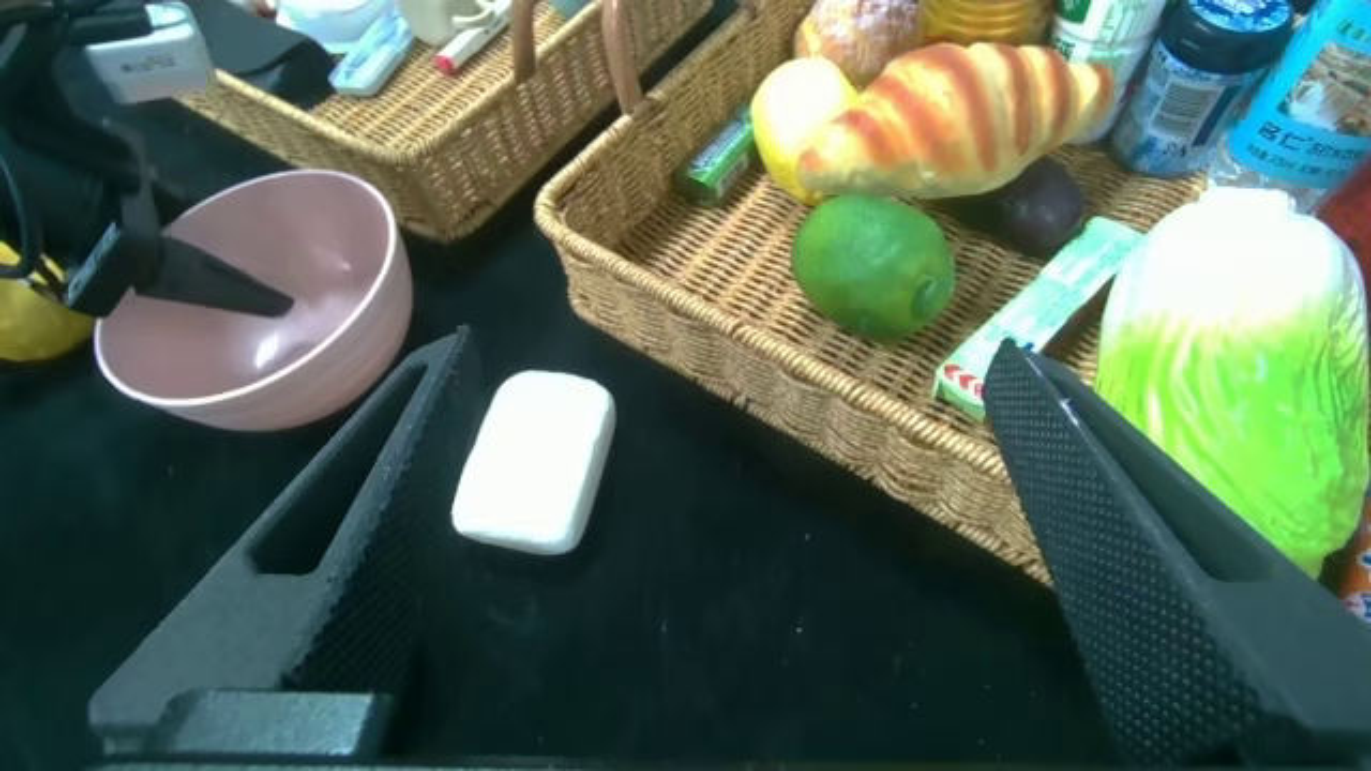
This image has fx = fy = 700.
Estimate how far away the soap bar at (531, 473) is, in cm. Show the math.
Physical size ≈ 8.7 cm
Edges: (510, 549), (560, 374)
Apparent size = √((560 - 510)² + (549 - 374)²) = 182 px
Distance from the camera = focal length × physical size / apparent size = 700 × 8.7 / 182 = 33.5 cm
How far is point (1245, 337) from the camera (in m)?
0.241
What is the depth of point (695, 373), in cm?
35.2
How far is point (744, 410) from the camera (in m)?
0.347
